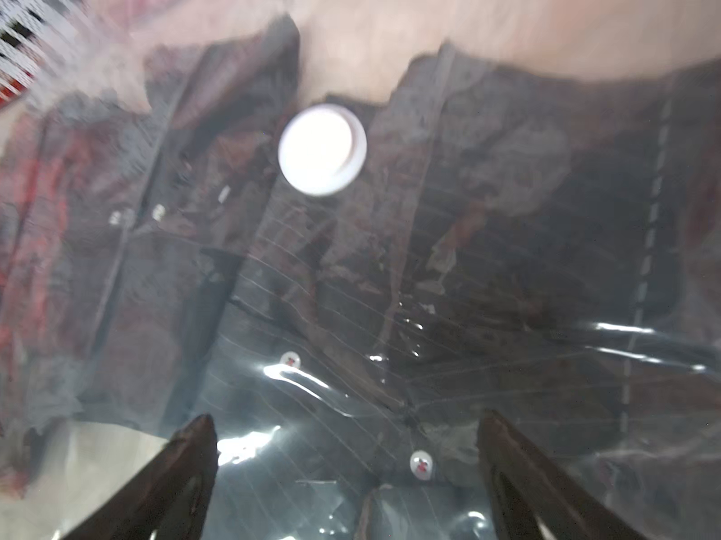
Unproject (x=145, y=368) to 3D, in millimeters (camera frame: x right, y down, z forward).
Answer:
(-147, 63, 199)

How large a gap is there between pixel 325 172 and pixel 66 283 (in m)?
0.247

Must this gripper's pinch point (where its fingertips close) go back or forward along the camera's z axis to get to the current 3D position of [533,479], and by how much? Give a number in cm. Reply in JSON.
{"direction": "back", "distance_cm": 2.0}

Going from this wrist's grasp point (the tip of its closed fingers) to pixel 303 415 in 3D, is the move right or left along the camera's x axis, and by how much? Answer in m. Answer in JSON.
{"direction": "left", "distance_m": 0.026}

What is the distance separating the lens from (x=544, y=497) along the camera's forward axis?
7.2 centimetres

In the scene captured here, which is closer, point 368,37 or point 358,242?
point 358,242

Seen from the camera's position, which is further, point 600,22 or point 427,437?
point 600,22

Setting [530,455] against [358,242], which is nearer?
[530,455]

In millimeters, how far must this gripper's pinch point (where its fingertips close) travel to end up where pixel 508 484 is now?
47

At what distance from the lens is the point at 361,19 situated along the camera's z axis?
22.5 cm

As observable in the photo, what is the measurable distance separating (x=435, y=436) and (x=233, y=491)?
112 millimetres

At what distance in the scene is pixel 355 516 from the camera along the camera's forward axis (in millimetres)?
147

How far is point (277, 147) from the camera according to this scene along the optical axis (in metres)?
0.201

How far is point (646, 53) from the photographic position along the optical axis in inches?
6.27

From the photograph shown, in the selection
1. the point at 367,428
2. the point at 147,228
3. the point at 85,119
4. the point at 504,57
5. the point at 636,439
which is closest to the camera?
the point at 636,439

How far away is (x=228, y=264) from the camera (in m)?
0.189

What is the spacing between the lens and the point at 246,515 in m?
0.157

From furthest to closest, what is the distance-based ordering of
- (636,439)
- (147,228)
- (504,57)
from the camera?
(147,228) → (504,57) → (636,439)

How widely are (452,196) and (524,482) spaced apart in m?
0.121

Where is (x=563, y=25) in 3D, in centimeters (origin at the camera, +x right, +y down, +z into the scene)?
(11.4, -12.9, 17.6)

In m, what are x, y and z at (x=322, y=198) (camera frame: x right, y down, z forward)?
(-0.023, -0.040, 0.179)

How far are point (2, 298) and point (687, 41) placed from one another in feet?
1.724

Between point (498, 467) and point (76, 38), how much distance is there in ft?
2.191

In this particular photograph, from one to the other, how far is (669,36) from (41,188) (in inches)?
19.25

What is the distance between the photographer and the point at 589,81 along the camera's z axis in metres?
0.160

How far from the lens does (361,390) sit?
159mm

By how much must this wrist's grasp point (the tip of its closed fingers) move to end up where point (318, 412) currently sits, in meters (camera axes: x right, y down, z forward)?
(-0.018, 0.022, 0.067)
